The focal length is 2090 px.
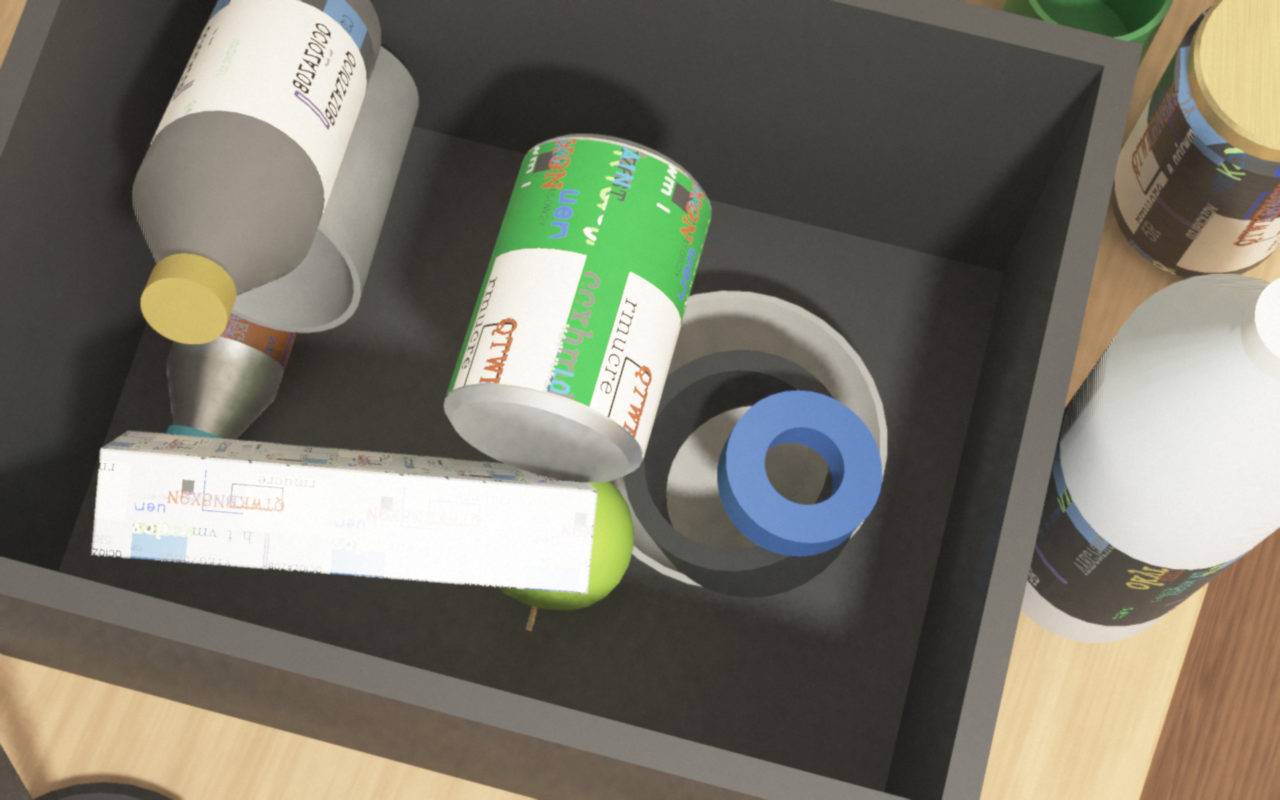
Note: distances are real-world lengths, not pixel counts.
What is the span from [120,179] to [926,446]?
37.2 centimetres

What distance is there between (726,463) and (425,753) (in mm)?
170

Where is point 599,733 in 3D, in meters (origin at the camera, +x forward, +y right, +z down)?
(0.690, -0.013, 0.110)

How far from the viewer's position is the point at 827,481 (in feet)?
2.745

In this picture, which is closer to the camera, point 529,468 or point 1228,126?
point 529,468

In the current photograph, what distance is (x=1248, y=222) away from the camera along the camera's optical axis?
2.935ft

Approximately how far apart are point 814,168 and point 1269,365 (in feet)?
1.017

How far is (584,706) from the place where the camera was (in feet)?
2.983

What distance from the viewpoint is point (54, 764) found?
90.4 cm

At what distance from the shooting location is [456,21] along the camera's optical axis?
86.8cm

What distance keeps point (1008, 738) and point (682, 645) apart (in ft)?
0.484

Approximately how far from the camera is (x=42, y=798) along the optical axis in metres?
0.885

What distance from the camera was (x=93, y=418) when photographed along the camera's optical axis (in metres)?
0.920

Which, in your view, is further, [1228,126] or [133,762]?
[133,762]

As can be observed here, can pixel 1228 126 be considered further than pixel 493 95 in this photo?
No

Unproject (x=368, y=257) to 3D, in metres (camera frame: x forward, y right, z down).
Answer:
(0.860, -0.112, -0.059)

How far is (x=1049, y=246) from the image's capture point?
79.1 cm

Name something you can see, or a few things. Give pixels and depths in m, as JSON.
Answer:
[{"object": "box", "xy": [341, 512], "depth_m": 0.733}, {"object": "bottle", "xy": [249, 154], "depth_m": 0.732}]
